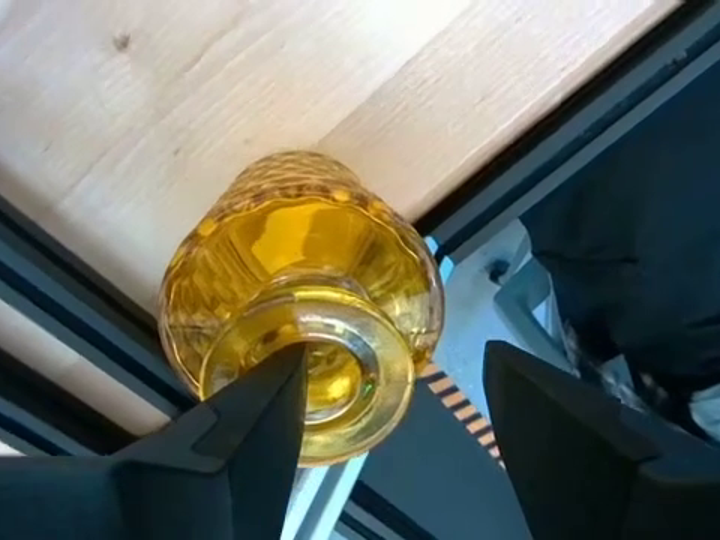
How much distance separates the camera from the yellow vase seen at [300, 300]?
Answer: 102 mm.
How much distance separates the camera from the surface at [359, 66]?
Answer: 174 mm.
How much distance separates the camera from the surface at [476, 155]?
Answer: 195 mm.
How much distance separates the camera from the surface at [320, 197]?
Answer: 116 mm.
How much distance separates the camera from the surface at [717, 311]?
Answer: 442 mm.
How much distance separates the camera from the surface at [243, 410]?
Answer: 71 mm.
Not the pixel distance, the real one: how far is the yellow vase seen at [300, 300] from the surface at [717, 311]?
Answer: 479 mm.
